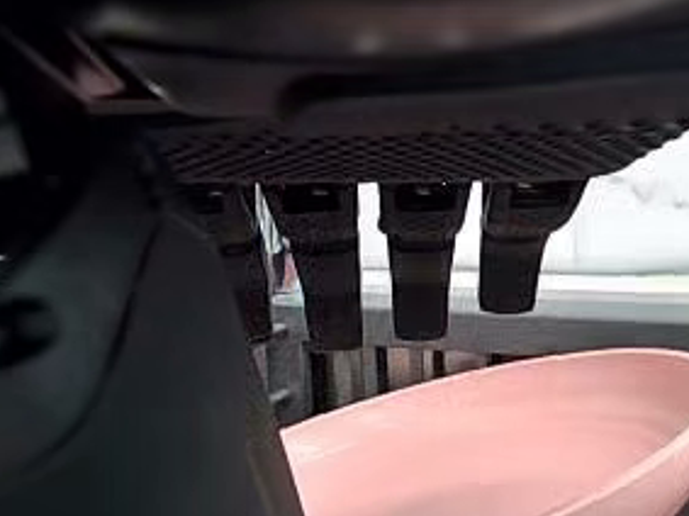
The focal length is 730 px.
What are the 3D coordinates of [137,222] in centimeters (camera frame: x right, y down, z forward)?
(-1.7, -0.3, 6.1)

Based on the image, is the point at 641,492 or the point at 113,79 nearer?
the point at 113,79

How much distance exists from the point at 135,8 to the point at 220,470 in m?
0.040

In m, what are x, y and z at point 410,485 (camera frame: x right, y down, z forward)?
(0.025, 0.085, 0.275)

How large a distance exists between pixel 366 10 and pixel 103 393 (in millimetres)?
35

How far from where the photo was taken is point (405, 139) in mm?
78

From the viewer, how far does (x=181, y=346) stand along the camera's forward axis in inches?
2.52

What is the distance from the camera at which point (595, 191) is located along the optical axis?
0.446 metres

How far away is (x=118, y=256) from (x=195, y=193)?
7.0cm

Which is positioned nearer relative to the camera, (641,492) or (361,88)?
(361,88)

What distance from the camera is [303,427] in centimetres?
32.7

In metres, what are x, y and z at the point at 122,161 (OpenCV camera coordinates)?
(-0.018, -0.008, 0.062)

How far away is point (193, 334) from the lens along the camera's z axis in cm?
6.6

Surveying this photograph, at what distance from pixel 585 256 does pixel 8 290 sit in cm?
44.5

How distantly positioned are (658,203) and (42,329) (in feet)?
1.416

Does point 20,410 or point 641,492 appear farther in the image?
point 641,492

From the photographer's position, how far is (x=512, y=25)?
5.4 cm

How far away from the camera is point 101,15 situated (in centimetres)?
5.3

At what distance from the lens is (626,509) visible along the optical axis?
0.495 feet

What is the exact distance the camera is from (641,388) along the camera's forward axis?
0.867 ft

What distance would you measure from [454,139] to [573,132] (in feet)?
0.042
